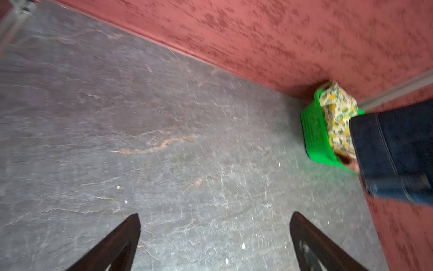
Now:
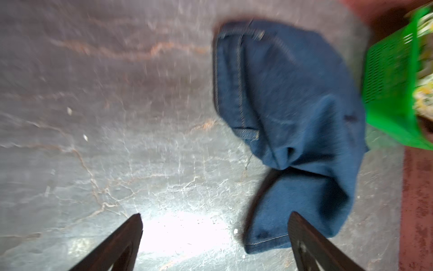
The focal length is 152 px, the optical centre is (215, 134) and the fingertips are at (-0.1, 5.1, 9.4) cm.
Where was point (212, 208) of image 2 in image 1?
[207, 243]
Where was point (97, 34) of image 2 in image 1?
[133, 142]
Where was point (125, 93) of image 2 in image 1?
[147, 171]
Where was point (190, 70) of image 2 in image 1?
[184, 151]
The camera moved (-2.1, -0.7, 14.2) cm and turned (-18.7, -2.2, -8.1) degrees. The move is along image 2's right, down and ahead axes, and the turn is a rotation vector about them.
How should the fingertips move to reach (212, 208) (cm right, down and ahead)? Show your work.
Same point in image 1: (207, 243)
Lens distortion: small, but non-square pixels can throw off triangulation
Estimated depth ≈ 22.4 cm
Right of the camera ≈ -0.4 cm
Down from the camera ≈ 10.2 cm
Offset = (right, down, depth) − fingertips = (-0.4, 10.2, 22.4) − (-0.1, 5.1, 9.4) = (-0.3, 5.1, 13.0) cm
Between the fingers? no
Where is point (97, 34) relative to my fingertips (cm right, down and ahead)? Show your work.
Same point in image 1: (133, 142)
Lens distortion: small, but non-square pixels can throw off triangulation
Estimated depth ≈ 17.0 cm
Right of the camera ≈ -13.1 cm
Down from the camera ≈ -10.4 cm
Offset = (right, down, depth) − fingertips = (-13.1, -10.4, 17.0) − (-0.1, 5.1, 9.4) = (-13.0, -15.5, 7.6) cm
Between the fingers? no
